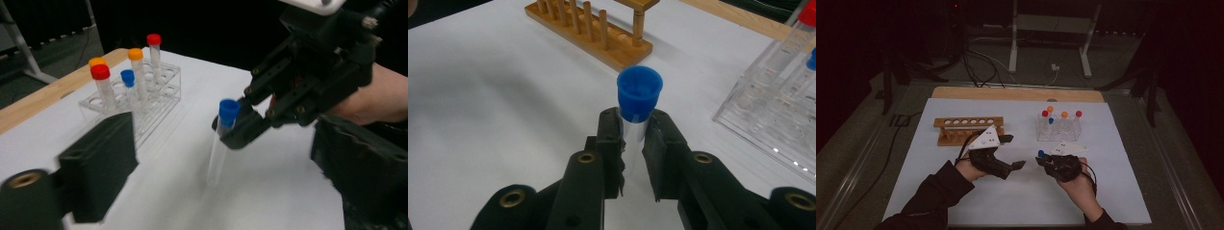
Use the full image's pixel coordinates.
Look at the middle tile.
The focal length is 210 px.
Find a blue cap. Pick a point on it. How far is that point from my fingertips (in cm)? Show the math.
Where the fingertips would meet: at (628, 127), depth ~ 11.2 cm
Blue cap: at (640, 94), depth ~ 7.4 cm
Forward = object depth - fingertip depth = 7.4 - 11.2 = -3.8 cm
Right of the fingertips ~ 0.1 cm
Down from the fingertips ~ -1.4 cm
Total distance = sqrt(forward**2 + right**2 + down**2) = sqrt((-3.8)**2 + 0.1**2 + (-1.4)**2) = 4.1 cm
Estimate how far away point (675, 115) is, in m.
0.251
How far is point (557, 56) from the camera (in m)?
0.319
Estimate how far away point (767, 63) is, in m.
0.195
